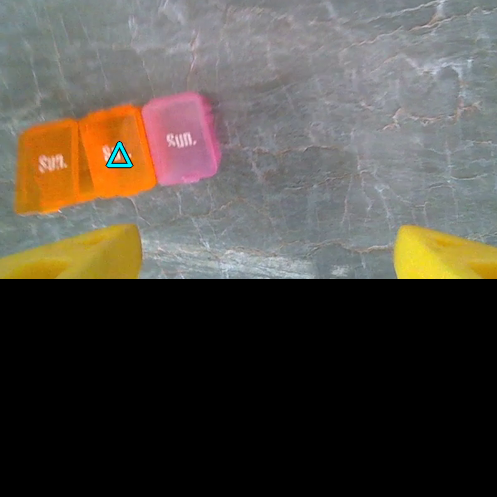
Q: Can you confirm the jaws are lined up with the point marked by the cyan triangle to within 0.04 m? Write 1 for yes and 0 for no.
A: 0
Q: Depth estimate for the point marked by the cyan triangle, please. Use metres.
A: 0.146 m
